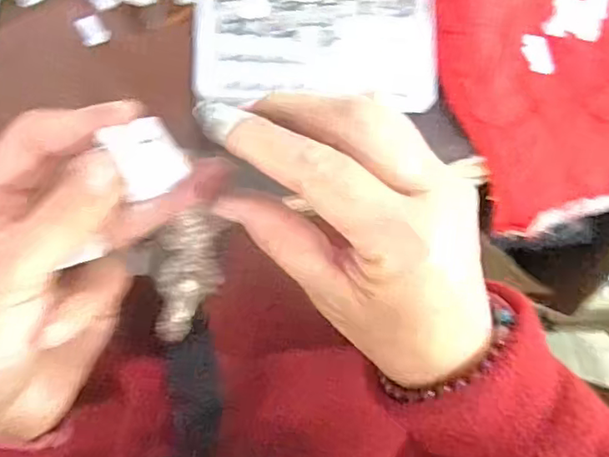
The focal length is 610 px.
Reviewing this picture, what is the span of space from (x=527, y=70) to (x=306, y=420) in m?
0.251

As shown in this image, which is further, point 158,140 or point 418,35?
point 418,35

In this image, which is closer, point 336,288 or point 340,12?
point 336,288

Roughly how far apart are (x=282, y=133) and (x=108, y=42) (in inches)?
7.66

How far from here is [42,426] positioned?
0.786ft

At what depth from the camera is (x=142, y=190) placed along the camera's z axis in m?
0.215

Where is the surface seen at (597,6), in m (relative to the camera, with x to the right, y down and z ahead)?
(0.184, -0.139, 0.382)

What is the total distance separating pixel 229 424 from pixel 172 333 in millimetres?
146

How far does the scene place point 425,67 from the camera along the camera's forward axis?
34.6 cm

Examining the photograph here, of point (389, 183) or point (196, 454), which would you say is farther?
point (196, 454)

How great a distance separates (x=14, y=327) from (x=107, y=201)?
55 millimetres

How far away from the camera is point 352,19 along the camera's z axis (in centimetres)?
34.5

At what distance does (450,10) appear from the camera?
1.152 feet

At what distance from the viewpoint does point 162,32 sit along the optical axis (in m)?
0.357

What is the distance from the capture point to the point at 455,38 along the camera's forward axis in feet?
1.157

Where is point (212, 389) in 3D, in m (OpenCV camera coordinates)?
(-0.057, 0.100, 0.383)

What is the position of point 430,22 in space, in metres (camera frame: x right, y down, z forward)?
(0.072, -0.119, 0.350)

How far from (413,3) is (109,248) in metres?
0.225

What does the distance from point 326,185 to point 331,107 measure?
0.028 metres

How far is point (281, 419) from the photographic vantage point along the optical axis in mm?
373

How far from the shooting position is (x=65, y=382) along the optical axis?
0.811 feet
